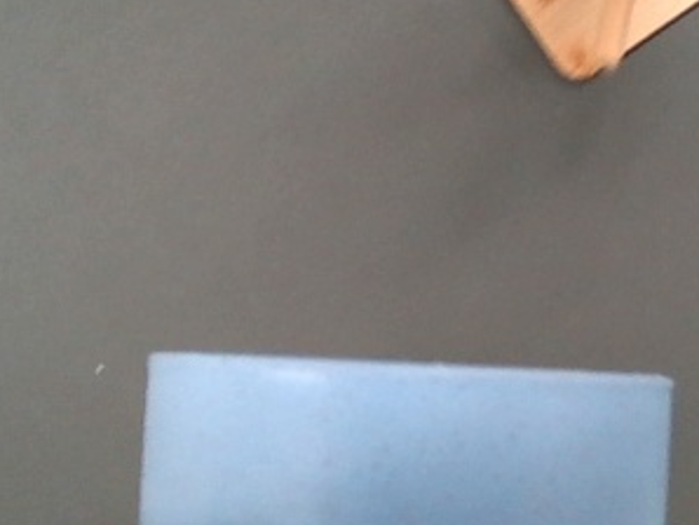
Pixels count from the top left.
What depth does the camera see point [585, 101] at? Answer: ~47.3 centimeters
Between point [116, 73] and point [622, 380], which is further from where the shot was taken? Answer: Point [116, 73]
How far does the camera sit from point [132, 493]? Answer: ~57.4 centimeters
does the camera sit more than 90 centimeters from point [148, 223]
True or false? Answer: False
